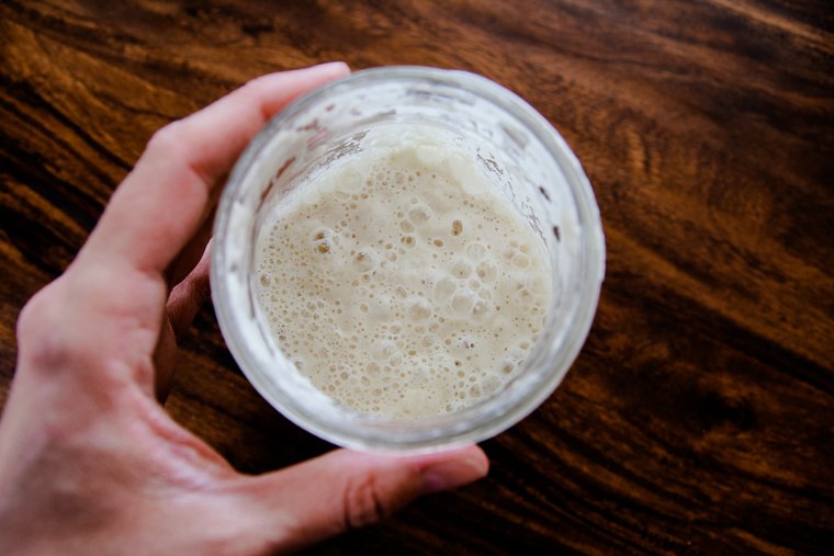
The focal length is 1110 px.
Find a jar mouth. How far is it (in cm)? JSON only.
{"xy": [319, 405], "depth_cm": 24.0}
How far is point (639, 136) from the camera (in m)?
0.319
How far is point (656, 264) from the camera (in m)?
0.316
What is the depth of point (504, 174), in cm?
27.4
